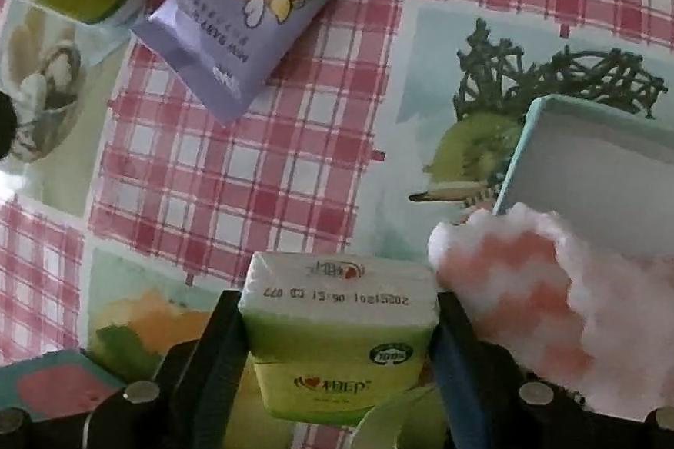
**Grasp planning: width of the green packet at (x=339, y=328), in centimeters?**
I'd put it at 4.2 cm.

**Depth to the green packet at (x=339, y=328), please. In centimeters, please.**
Close to 10.2 cm.

